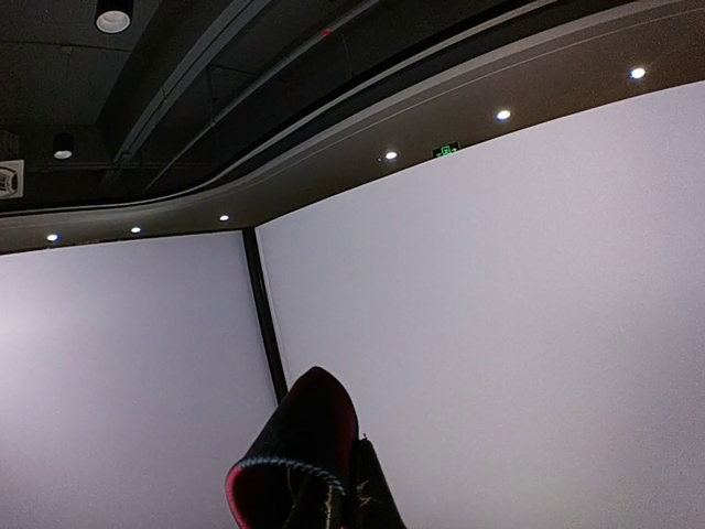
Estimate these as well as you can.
Question: Say the depth of the spot at pixel (148, 385). Give it in centimetres.
Answer: 82.4 cm

Question: need distance the spot at pixel (642, 357) to the spot at pixel (151, 432)
Give it in centimetres.
Answer: 105.6 cm

Question: distance from camera to the spot at pixel (129, 501) in centimetres?
Answer: 70.9 cm

Question: How far does the camera sit from the spot at pixel (380, 439) in centimetres?
Answer: 86.5 cm

